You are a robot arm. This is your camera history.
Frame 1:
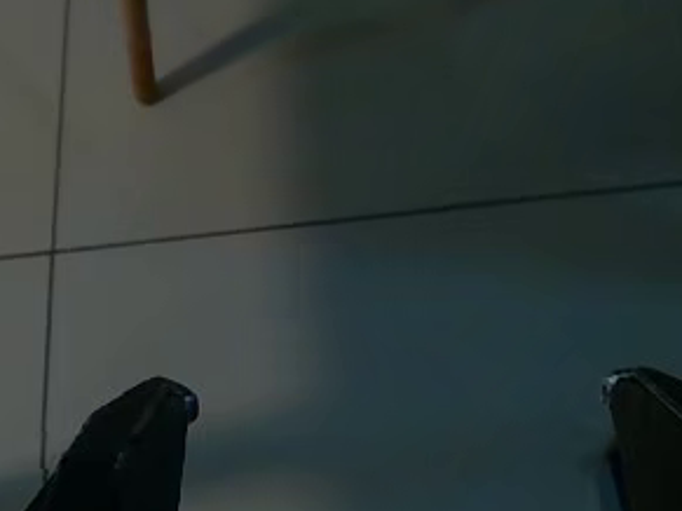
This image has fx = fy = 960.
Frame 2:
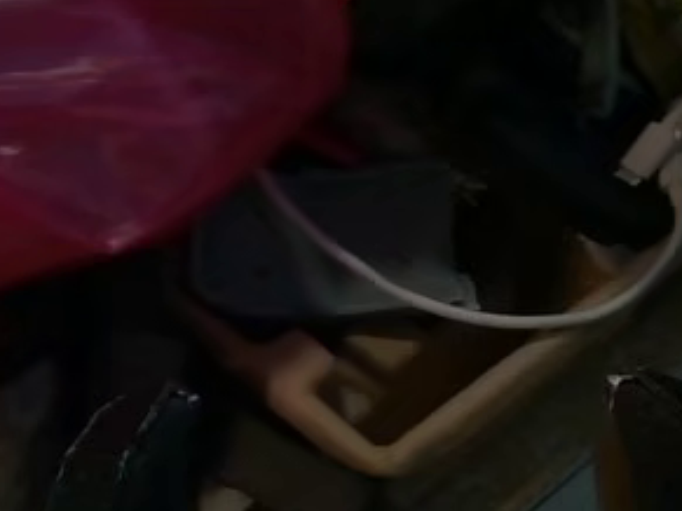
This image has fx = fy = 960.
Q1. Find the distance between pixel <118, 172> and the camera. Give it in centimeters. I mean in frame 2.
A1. That's 19.9 cm.

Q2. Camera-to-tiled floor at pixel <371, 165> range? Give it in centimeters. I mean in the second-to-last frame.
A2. The depth is 85.7 cm.

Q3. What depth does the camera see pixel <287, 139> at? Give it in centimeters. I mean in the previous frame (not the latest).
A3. About 87.6 cm from the camera.

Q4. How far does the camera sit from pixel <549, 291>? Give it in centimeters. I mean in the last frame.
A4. Its depth is about 31.7 cm.

